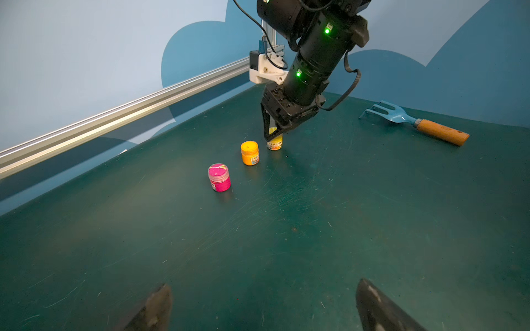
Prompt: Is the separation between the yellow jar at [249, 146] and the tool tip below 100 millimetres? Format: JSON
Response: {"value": false}

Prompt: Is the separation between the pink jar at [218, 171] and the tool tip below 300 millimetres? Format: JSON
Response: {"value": true}

